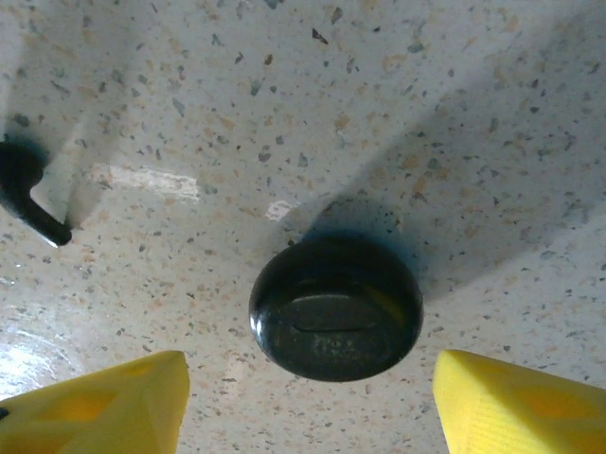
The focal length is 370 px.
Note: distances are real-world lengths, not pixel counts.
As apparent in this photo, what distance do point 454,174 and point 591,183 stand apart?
34 mm

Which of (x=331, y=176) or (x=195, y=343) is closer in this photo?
(x=331, y=176)

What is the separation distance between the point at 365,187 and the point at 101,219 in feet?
0.252

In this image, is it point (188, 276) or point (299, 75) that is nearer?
point (299, 75)

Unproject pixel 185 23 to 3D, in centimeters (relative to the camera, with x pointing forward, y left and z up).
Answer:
(7.9, 2.6, 4.5)

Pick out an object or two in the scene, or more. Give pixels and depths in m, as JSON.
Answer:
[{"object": "black puck", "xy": [335, 306], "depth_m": 0.094}, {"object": "black earbud", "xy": [26, 192], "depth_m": 0.096}]

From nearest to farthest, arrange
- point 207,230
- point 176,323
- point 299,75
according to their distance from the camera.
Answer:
point 299,75
point 207,230
point 176,323

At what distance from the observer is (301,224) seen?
0.344 ft

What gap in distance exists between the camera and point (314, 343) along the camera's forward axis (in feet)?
0.328

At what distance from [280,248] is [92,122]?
59 mm

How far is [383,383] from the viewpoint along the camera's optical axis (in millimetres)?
140

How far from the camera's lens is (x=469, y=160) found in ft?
0.300

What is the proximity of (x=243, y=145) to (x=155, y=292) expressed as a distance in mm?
62

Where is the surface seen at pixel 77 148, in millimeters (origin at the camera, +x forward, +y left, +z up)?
(97, 60, 22)

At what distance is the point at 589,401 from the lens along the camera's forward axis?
64mm

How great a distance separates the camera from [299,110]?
88mm

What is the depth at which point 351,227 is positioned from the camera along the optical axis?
104 mm

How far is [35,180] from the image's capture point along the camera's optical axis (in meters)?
0.098
